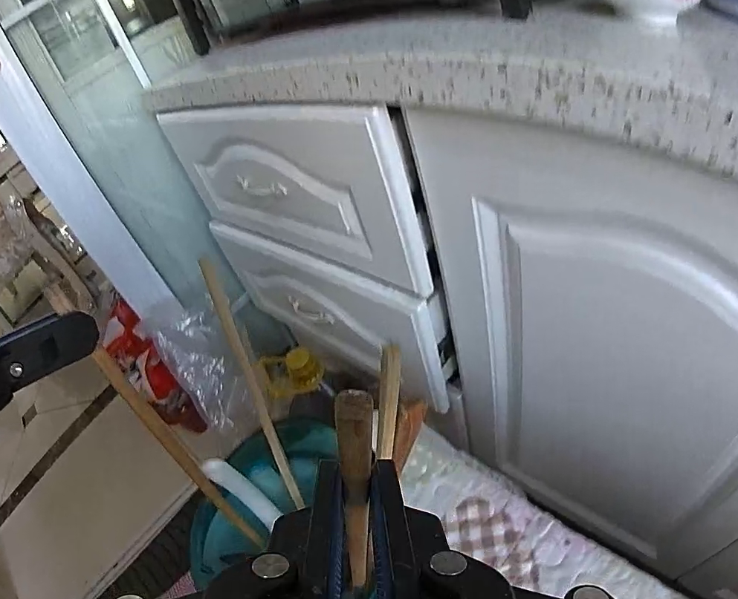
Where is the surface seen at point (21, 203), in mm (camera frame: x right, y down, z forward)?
(-1257, -402, 1302)

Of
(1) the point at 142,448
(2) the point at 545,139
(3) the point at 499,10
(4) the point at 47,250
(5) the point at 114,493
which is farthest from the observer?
(4) the point at 47,250

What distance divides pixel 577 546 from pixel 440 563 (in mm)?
263

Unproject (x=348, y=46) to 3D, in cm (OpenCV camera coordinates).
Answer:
(-1.4, -21.8, 34.9)

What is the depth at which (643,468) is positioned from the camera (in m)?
0.423

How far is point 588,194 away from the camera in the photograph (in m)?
0.283

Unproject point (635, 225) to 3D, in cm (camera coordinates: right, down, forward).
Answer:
(18.1, -5.6, 27.2)

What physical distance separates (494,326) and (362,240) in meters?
0.168

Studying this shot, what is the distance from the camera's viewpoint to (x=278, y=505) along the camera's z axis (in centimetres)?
24.7

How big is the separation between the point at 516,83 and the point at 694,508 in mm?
485

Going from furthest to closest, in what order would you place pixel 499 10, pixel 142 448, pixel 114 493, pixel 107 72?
pixel 142 448 → pixel 114 493 → pixel 107 72 → pixel 499 10

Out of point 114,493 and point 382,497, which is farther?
point 114,493

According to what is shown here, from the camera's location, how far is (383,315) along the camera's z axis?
54.7 cm

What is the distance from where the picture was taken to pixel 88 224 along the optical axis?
621 millimetres

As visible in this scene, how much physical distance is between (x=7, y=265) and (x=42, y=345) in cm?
179.3

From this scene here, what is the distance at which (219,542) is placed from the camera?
225 millimetres

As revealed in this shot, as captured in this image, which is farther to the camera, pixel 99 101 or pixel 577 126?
pixel 99 101

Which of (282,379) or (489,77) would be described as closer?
(489,77)

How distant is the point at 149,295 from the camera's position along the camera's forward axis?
741mm

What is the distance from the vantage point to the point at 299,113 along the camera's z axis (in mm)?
402

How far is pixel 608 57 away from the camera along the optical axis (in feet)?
0.718

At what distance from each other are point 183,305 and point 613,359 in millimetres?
730

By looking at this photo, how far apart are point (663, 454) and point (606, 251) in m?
0.246
